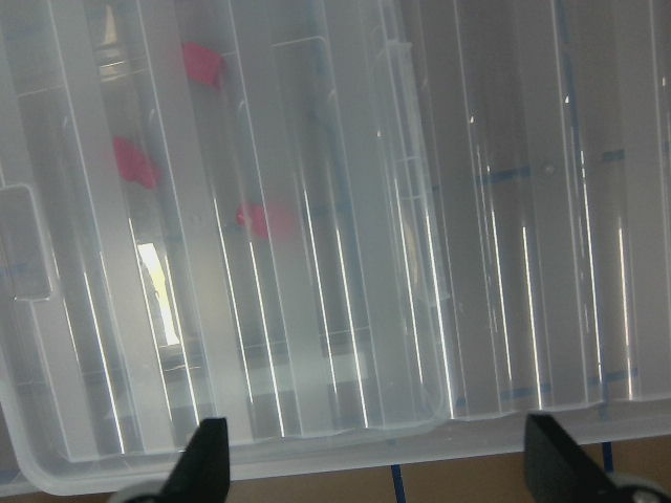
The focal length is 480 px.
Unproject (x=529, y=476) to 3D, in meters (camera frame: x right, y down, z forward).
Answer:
(0.056, 0.068, 0.143)

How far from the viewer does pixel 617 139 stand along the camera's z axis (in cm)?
33.7

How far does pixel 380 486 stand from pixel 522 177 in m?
0.393

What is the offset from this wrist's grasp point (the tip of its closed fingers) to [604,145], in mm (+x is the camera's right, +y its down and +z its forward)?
(172, -132, 178)

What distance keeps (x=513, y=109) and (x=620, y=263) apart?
0.135 metres

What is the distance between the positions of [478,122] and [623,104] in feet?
0.327

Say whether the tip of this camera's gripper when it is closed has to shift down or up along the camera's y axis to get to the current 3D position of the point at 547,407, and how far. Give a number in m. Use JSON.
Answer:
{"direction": "down", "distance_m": 0.059}

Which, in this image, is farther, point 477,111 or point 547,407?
point 547,407

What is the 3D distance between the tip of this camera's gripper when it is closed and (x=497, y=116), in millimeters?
252

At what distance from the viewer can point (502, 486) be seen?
54.8cm

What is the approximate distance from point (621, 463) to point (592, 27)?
473 millimetres

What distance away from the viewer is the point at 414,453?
1.168 feet

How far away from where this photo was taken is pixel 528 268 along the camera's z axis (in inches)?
13.73

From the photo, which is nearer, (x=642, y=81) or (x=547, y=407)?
(x=642, y=81)

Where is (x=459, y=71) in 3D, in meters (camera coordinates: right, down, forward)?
(0.081, -0.121, 0.332)

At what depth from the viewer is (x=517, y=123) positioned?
1.105ft

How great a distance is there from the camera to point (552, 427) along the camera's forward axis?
13.5 centimetres

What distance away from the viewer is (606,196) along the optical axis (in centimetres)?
34.2

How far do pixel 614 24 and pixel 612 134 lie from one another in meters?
0.073

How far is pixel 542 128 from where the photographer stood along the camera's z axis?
1.106ft

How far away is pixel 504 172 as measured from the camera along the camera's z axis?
340 mm

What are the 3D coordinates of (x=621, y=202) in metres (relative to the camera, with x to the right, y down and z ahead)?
(0.198, -0.032, 0.342)

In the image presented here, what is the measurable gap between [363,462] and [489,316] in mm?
142
